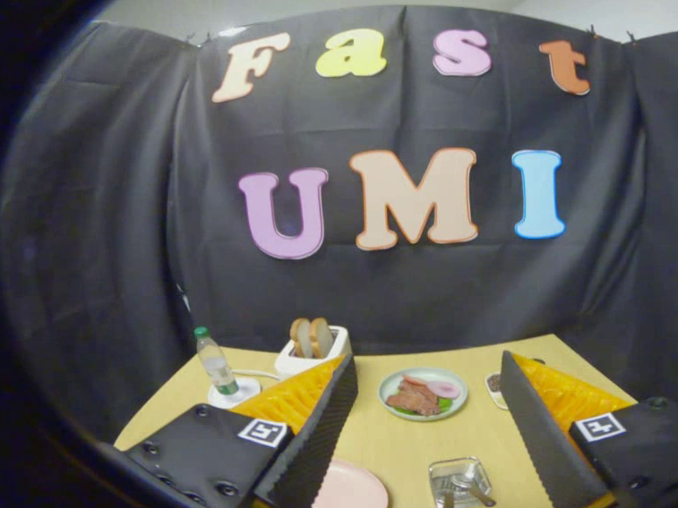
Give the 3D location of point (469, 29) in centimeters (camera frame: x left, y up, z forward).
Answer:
(-34.8, 87.9, 62.9)

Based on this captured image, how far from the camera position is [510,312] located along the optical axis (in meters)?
0.77

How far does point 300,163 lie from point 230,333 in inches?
28.15

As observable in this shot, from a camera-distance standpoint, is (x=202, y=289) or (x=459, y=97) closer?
(x=459, y=97)

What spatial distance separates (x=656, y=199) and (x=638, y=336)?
56.5 cm

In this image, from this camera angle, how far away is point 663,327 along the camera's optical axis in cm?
45.6

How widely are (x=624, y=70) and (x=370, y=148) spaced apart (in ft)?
3.37

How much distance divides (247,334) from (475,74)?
1239 mm

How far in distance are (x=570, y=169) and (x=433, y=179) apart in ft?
1.45

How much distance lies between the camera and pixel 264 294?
947 millimetres

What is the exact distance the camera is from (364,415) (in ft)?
1.81

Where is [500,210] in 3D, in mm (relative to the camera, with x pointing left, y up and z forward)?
(-451, 143, 733)

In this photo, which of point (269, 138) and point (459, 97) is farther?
point (269, 138)

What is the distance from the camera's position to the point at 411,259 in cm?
82.1

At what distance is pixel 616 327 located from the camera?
2.120 feet

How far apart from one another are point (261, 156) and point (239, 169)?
9.2 centimetres

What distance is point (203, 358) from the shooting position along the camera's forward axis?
57.5cm

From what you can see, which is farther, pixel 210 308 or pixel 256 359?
pixel 210 308

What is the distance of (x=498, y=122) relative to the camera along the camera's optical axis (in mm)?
681

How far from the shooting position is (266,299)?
94.8cm

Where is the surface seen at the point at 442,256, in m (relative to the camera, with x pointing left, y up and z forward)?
(-0.294, -0.008, 0.798)
